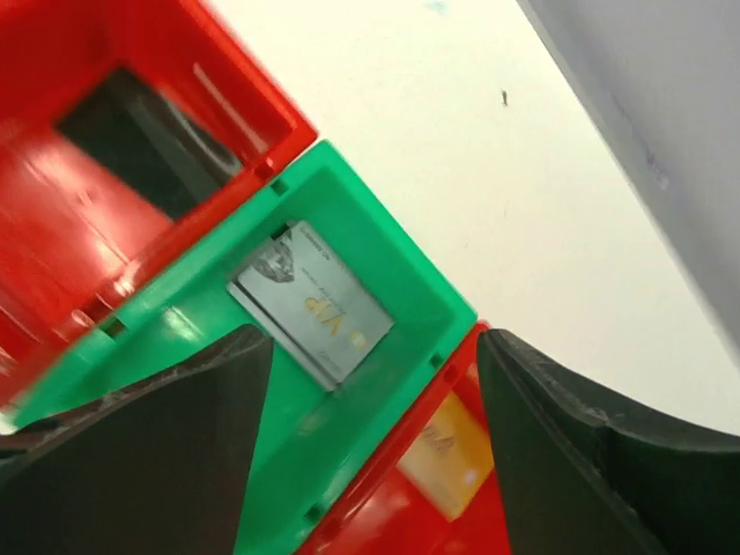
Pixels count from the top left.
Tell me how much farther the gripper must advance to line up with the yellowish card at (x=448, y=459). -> 32 millimeters
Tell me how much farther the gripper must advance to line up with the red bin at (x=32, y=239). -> 99 millimeters
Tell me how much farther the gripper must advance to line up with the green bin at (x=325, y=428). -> 28 millimeters
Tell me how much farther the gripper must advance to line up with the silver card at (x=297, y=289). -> 101 millimeters
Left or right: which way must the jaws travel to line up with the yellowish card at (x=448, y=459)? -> Right
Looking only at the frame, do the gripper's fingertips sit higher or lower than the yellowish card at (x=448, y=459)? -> Higher
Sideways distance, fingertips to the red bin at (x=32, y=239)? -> Left 181 millimeters
